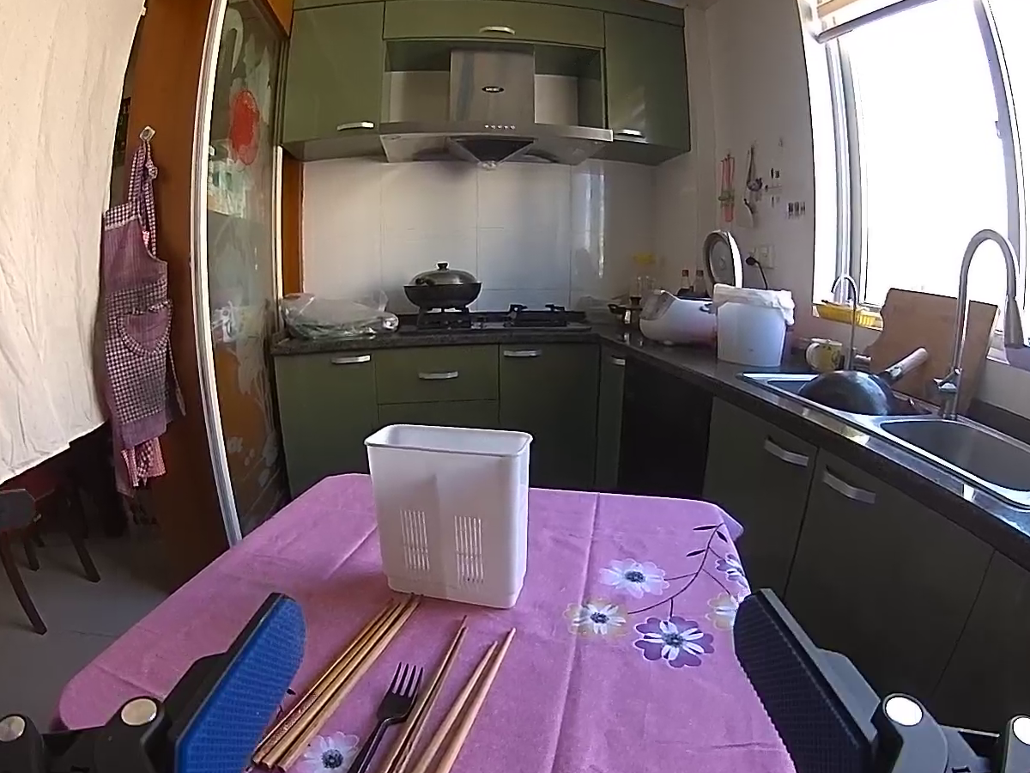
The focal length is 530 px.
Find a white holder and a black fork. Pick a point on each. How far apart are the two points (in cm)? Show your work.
White holder: at (450, 514), depth ≈ 46.0 cm
Black fork: at (371, 746), depth ≈ 32.0 cm
Gap across the image ≈ 15.8 cm
Depth gap = 46.0 - 32.0 = 14.0 cm
Straight-line distance = √(gap across the image² + depth gap²) = √(15.8² + 14.0²) = 21.1 cm
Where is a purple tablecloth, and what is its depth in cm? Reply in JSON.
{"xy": [603, 746], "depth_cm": 32.5}
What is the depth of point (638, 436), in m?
1.700
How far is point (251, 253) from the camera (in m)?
1.647
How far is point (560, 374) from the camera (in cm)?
204.5
